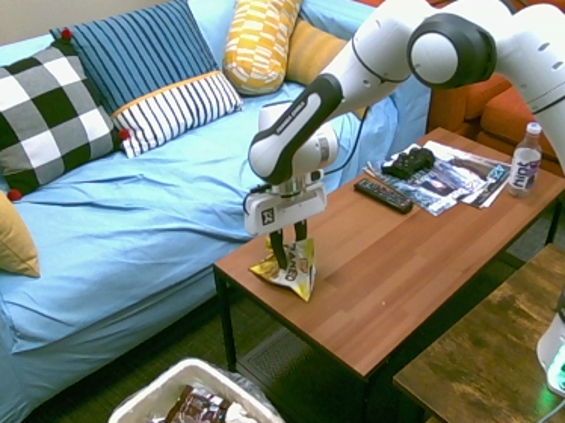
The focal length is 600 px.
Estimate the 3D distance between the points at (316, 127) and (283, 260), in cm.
37.4
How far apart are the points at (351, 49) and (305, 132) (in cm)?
15.5
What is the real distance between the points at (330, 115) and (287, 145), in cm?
9.7
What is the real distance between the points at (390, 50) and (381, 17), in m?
0.052
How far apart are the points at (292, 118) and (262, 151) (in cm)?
9.1
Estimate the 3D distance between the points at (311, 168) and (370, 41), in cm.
28.3
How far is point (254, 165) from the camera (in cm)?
107.3
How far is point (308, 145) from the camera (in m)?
1.085
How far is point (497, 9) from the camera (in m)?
0.837
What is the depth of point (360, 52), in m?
0.940
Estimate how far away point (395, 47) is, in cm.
89.9
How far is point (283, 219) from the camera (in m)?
1.228
